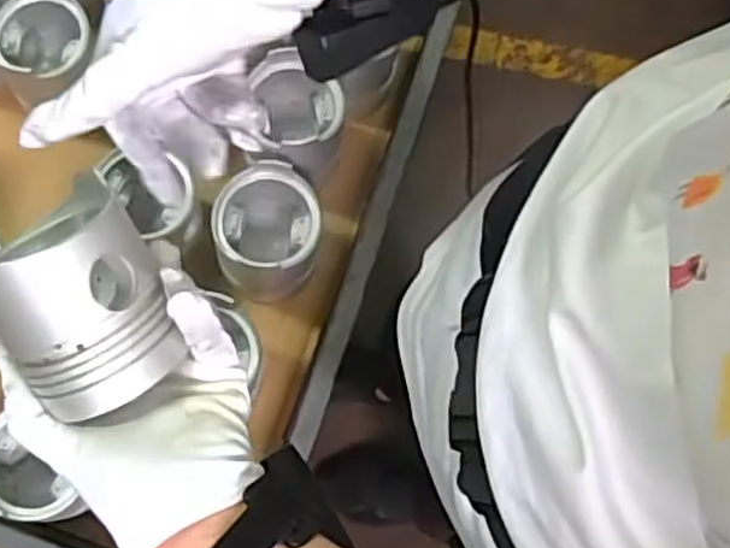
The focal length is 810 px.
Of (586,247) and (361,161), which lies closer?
(586,247)

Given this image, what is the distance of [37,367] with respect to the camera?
365 mm

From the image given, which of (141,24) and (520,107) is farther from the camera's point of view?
(520,107)

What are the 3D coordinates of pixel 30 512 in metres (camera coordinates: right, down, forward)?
(-0.233, 0.167, 0.531)

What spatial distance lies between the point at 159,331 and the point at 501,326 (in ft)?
0.515

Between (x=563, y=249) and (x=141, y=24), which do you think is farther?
(x=141, y=24)

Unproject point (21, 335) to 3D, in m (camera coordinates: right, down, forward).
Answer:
(-0.159, 0.028, 0.357)

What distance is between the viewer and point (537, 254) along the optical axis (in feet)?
1.152

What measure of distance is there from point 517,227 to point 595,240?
0.046 m

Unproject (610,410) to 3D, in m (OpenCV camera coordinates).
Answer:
(0.086, 0.049, 0.304)

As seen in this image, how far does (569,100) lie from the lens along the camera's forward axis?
143.1cm

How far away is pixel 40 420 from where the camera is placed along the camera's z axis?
15.00 inches

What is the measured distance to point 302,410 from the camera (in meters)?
0.609

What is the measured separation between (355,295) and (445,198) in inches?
24.19

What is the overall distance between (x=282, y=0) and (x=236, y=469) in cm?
21.6

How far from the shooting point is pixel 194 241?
66.1 cm

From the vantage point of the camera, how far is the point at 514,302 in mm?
354

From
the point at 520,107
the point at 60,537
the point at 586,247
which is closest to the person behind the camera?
the point at 586,247

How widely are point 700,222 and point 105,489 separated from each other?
26.7cm

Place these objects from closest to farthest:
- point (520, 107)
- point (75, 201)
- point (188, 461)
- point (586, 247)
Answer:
point (586, 247)
point (188, 461)
point (75, 201)
point (520, 107)

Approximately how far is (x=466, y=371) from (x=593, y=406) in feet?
0.295

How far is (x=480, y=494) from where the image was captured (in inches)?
14.92

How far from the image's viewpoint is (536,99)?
55.79 inches
